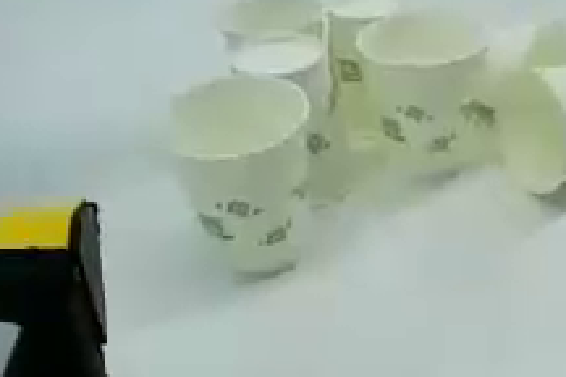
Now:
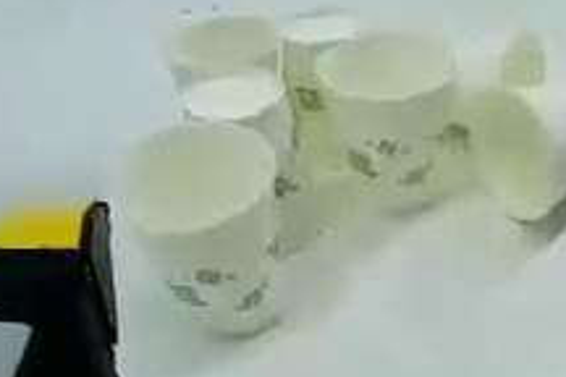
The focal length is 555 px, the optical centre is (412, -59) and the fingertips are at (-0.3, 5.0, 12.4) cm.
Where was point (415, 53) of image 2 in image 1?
[449, 26]
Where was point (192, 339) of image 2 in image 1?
[215, 274]
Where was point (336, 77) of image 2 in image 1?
[374, 47]
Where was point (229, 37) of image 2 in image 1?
[278, 10]
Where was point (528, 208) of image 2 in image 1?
[543, 181]
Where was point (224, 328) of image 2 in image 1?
[246, 267]
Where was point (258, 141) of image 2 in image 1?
[295, 91]
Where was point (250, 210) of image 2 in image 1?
[282, 147]
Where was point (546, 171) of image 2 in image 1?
[562, 148]
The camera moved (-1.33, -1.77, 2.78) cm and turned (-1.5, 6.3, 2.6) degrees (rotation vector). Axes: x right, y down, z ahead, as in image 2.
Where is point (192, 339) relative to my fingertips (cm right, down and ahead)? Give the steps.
Match in image 1: (215, 274)
Lens distortion: too large to triangulate
Depth by eye ≈ 19.3 cm
Right of the camera ≈ -10.2 cm
Down from the camera ≈ 18.4 cm
Offset = (right, down, depth) - fingertips = (-10.2, 18.4, 19.3) - (-0.3, 5.0, 12.4) = (-9.9, 13.4, 6.9) cm
Would the fingertips close on that exact spot? no
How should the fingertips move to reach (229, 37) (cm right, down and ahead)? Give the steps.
Match in image 1: (278, 10)
Lens distortion: too large to triangulate
Depth by eye ≈ 32.1 cm
Right of the camera ≈ -11.2 cm
Down from the camera ≈ 5.8 cm
Offset = (right, down, depth) - fingertips = (-11.2, 5.8, 32.1) - (-0.3, 5.0, 12.4) = (-10.9, 0.8, 19.7) cm
Would the fingertips close on that exact spot? no
